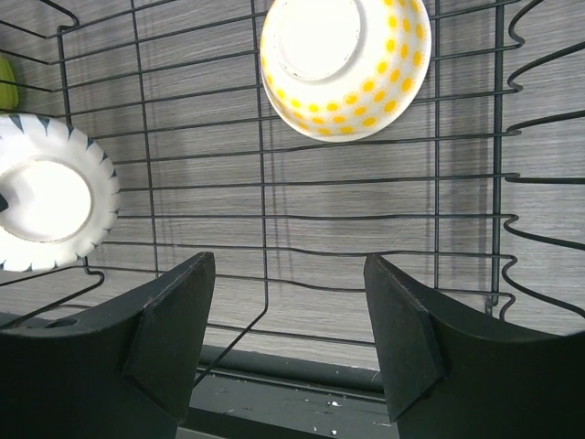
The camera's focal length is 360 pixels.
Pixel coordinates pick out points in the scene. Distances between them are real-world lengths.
What's the as-the-crow-flies distance from the spot at column 515, row 85 to the spot at column 440, row 390?
=> The distance separating the spot at column 515, row 85 and the spot at column 440, row 390 is roughly 23.1 cm.
Depth reading at the spot at column 11, row 291?
=> The distance from the camera to the spot at column 11, row 291 is 47.1 cm.
Any idea how far the spot at column 212, row 164 is from the spot at column 11, row 291?
=> The Euclidean distance from the spot at column 212, row 164 to the spot at column 11, row 291 measures 36.3 cm.
Who's farther from the camera here, the spot at column 374, row 161 or the spot at column 202, row 257?
=> Between the spot at column 374, row 161 and the spot at column 202, row 257, the object deeper in the scene is the spot at column 374, row 161.
